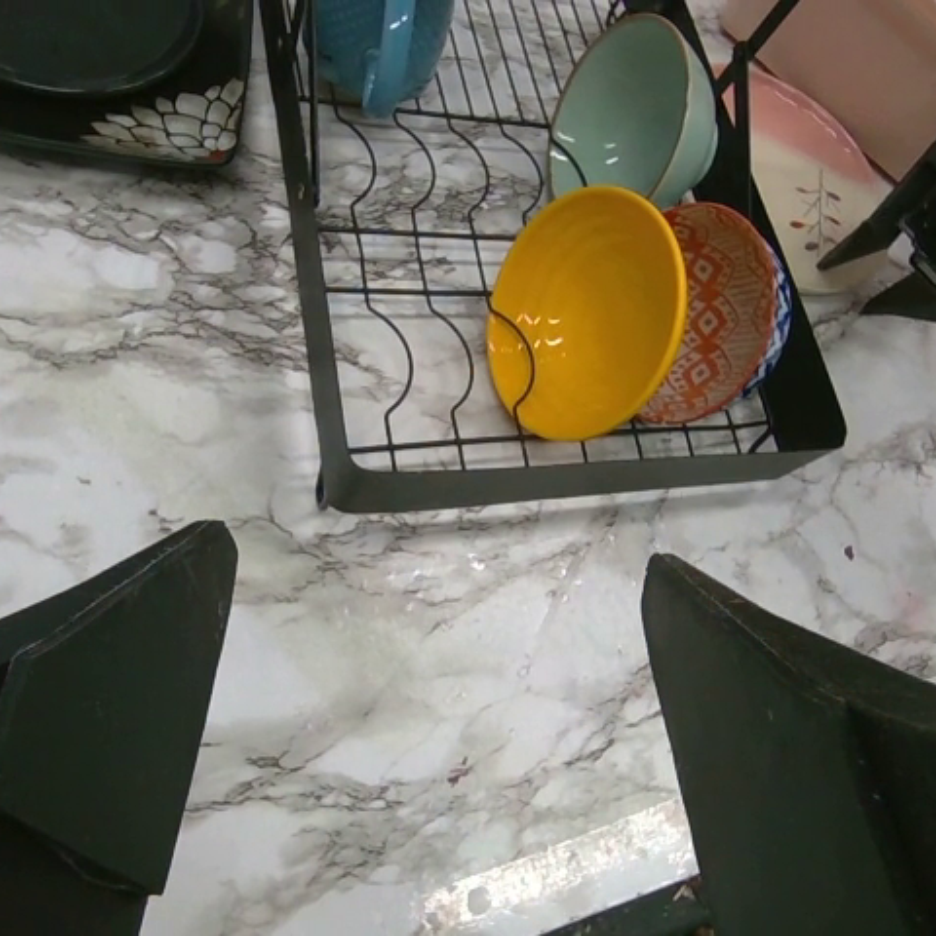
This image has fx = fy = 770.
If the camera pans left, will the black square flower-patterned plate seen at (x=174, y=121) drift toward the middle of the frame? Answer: yes
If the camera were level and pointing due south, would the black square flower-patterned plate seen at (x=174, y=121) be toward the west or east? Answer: east
